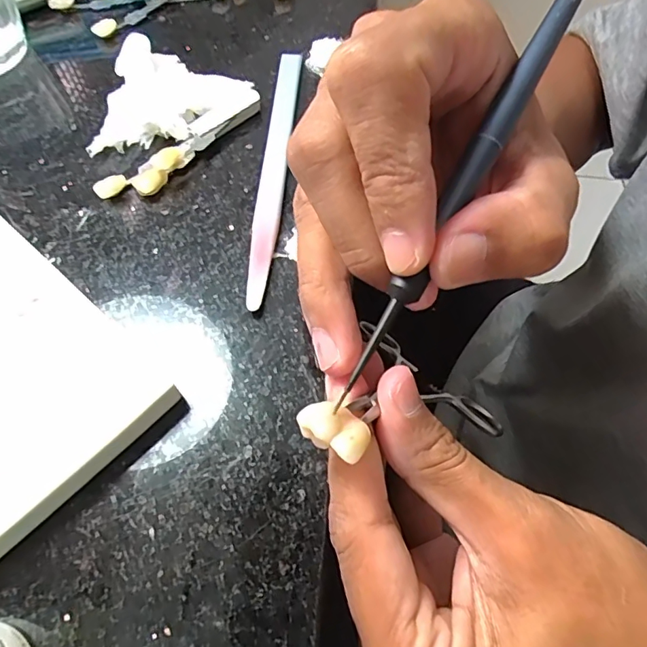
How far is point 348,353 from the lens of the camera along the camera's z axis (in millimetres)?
129

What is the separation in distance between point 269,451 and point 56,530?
57 mm

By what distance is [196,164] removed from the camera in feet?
0.627

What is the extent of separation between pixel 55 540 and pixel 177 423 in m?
0.040

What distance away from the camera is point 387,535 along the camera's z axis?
0.121 m

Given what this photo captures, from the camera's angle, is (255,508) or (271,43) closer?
(255,508)

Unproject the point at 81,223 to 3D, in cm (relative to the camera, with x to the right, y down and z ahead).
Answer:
(-8.8, -3.7, 17.8)

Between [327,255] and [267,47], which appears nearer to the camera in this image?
[327,255]

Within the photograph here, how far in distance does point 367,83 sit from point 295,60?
0.147 m

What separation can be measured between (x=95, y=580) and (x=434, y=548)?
0.337 feet

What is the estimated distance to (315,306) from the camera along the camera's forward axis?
0.428 ft

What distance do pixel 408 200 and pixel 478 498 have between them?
81 mm

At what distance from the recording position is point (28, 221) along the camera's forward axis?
0.178 metres

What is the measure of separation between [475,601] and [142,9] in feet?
0.942

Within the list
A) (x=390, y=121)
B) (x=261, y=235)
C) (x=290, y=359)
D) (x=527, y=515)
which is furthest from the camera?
(x=261, y=235)

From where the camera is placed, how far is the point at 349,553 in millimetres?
120

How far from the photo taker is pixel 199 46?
0.233m

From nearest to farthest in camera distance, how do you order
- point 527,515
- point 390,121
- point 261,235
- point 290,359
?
point 390,121, point 527,515, point 290,359, point 261,235

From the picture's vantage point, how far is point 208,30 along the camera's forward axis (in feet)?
0.785

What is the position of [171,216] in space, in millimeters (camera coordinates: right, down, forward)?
(-56, -40, 180)

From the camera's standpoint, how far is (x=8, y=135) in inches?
7.87

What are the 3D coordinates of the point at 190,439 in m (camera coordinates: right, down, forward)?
(-0.038, 0.033, 0.139)

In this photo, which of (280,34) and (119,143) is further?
(280,34)
